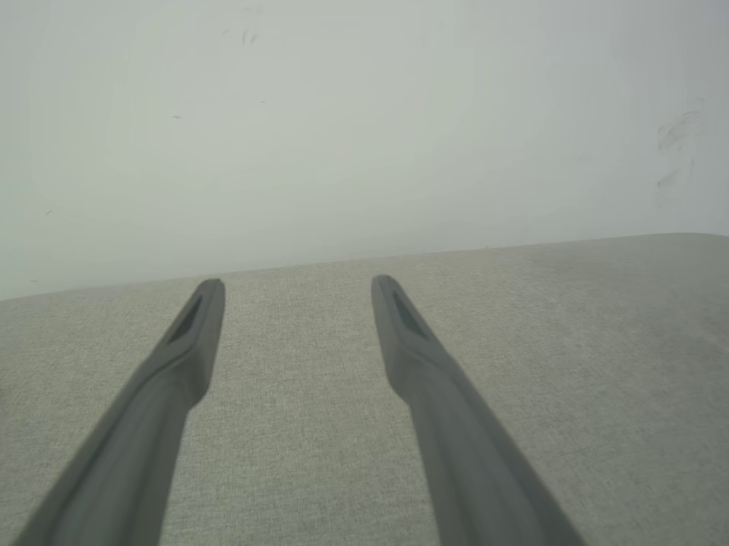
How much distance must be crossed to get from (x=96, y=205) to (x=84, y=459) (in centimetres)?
56.6

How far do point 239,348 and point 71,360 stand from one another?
139 millimetres

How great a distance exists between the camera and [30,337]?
0.30m

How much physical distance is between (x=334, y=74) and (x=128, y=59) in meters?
0.27

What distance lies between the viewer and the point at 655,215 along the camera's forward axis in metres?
0.78

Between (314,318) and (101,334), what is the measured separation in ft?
0.63

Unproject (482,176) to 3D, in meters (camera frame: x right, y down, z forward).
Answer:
(0.192, -0.160, 0.635)

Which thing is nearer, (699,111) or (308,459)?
(308,459)

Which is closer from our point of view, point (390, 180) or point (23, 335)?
point (23, 335)

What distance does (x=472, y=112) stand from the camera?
0.58m

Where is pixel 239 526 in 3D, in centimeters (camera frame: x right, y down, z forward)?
(-6.3, 12.9, 18.2)

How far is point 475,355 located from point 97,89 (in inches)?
20.99

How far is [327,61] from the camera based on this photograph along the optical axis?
48.6cm

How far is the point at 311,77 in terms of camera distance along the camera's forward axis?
48.9cm

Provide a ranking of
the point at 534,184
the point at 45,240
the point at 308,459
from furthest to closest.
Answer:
1. the point at 534,184
2. the point at 45,240
3. the point at 308,459

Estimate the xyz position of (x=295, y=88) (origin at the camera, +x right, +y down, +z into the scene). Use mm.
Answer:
(-94, -253, 489)

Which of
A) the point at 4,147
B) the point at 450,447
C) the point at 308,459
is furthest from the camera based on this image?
the point at 4,147

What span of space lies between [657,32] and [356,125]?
1.637ft

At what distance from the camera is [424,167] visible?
59.7 cm

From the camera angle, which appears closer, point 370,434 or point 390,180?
point 370,434

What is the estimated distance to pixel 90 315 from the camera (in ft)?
1.09

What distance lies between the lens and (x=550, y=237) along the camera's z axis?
738 millimetres

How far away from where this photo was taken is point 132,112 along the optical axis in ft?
1.46
